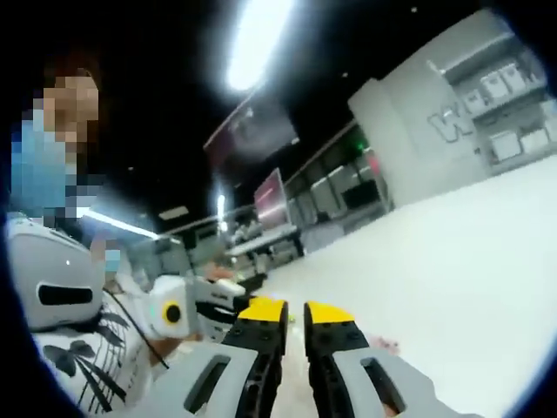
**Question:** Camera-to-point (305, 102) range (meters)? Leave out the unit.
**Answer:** 2.84

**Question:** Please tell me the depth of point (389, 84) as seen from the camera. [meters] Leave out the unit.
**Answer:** 2.28

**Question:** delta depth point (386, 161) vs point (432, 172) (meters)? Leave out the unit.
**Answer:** 0.49

